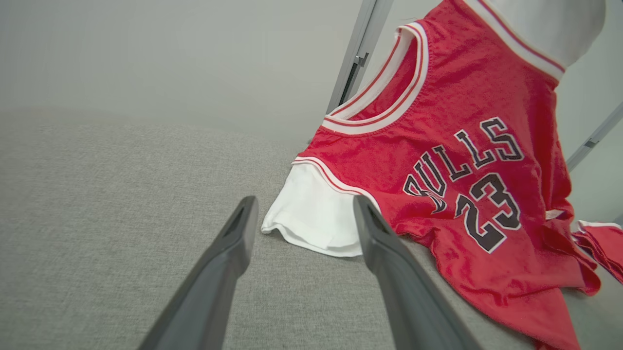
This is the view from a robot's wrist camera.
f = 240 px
Prompt: How much greater is the camera distance to the surface at x=275, y=57 than to the surface at x=374, y=107 in centimetres?
Response: About 29.1 centimetres.

Prompt: Now find how far the surface at x=474, y=117 is from the surface at x=275, y=57. [centimetres]
Response: About 49.5 centimetres.

Prompt: Calculate the distance from the surface at x=374, y=107 to the surface at x=295, y=46. [centimetres]
Response: About 39.4 centimetres.

Prompt: Quick one: depth of the surface at x=102, y=193 in centimetres?
Response: About 20.5 centimetres.

Prompt: Determine the distance from the surface at x=102, y=193 to the surface at x=76, y=264. [centimetres]
Response: About 7.3 centimetres.

